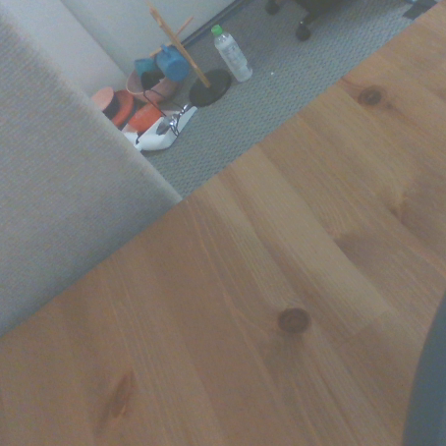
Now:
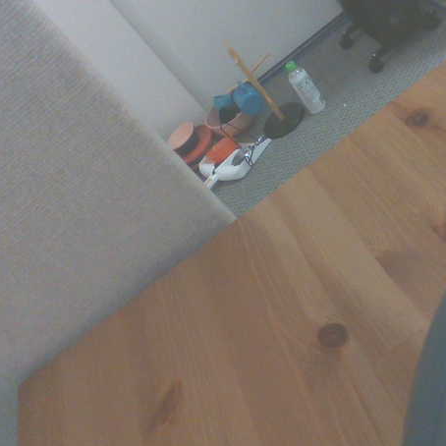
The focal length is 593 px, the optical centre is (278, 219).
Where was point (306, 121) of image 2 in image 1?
[233, 89]
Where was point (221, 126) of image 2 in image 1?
[144, 92]
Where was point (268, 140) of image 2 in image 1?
[194, 109]
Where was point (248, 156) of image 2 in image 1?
[173, 125]
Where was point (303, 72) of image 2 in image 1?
[229, 37]
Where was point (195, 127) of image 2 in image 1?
[116, 92]
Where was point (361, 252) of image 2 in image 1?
[318, 235]
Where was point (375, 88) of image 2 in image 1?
[303, 57]
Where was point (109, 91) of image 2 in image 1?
[44, 61]
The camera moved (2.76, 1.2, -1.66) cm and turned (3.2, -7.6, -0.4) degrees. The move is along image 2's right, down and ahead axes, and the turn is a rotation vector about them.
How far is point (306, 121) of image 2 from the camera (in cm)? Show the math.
Match in image 1: (233, 89)
Lens distortion: small
With the camera's turn undone = (233, 89) rotated by (-3.2, 7.6, 0.4) degrees = (313, 123)
Shift in x = 313 - 306 = 7 px, too small to triangulate
Depth ~ 227.0 cm
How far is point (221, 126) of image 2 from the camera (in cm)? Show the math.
Match in image 1: (144, 92)
Lens distortion: small
With the camera's turn undone = (144, 92) rotated by (-3.2, 7.6, 0.4) degrees = (226, 128)
Shift in x = 226 - 221 = 5 px, too small to triangulate
Depth ~ 243.9 cm
